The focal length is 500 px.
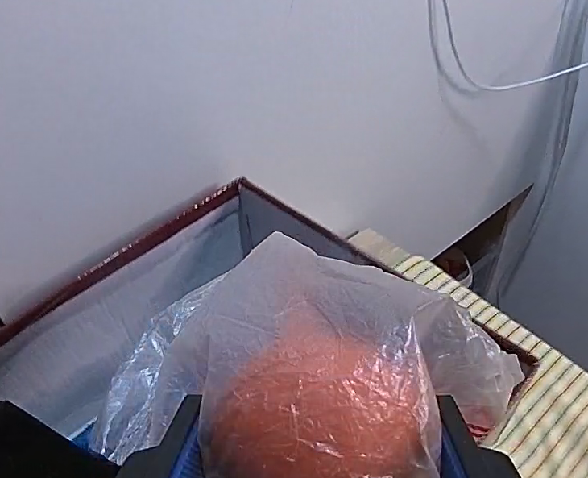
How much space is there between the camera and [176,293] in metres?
0.288

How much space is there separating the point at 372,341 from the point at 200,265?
204mm

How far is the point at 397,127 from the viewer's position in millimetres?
372

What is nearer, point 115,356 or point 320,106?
point 115,356

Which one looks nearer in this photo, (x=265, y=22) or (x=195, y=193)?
(x=265, y=22)

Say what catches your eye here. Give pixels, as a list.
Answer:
- clear plastic bag [323, 436]

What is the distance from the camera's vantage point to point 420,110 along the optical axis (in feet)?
1.241

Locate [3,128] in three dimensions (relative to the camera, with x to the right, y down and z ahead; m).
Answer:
(-0.126, -0.050, 0.187)

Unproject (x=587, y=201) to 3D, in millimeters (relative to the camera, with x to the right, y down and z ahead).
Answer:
(387, -56, 578)

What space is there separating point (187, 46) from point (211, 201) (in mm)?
86

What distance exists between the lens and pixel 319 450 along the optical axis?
86mm

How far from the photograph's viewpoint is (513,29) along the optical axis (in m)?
0.403

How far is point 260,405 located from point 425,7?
31.6cm

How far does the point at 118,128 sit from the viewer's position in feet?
0.745

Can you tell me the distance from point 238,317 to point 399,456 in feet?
0.172

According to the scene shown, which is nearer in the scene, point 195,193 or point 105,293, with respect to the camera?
point 105,293

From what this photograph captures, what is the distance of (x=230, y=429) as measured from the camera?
9.3 centimetres

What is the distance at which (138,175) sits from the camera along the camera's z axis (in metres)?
0.249
